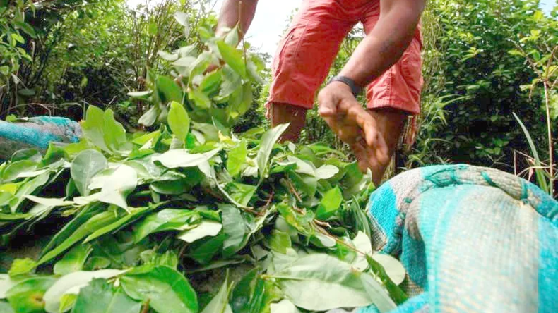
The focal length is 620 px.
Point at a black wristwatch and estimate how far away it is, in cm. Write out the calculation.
Location: (348, 83)
Edge pixels: (333, 77), (361, 91)
Size in the image = √((361 − 333)² + (91 − 77)²) = 31 px
True size ≈ 6.5 cm
Depth = focal length × true size ÷ size in the image = 620 × 6.5 ÷ 31 = 130.0 cm
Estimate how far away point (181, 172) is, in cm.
88.9
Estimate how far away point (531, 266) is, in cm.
67.4
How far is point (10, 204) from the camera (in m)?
0.856
